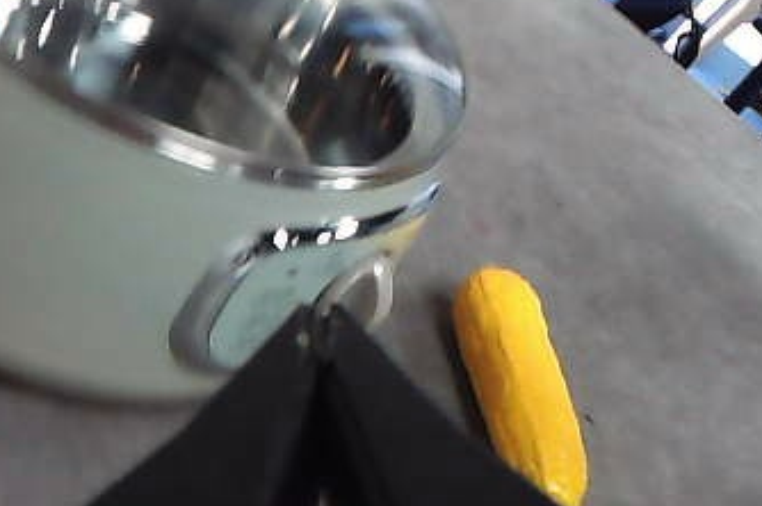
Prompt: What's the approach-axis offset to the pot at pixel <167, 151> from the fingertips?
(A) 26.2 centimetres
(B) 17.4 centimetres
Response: B

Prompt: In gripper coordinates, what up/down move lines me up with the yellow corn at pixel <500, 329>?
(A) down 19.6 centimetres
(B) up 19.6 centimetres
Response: A

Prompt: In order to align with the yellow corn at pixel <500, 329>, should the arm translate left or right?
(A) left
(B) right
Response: B

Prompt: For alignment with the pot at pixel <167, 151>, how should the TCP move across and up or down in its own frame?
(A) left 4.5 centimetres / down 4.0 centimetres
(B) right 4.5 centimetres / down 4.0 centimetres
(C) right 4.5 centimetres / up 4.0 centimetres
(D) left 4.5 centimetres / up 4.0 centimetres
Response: A

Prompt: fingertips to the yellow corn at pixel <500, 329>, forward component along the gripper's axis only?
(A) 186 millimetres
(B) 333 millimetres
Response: B

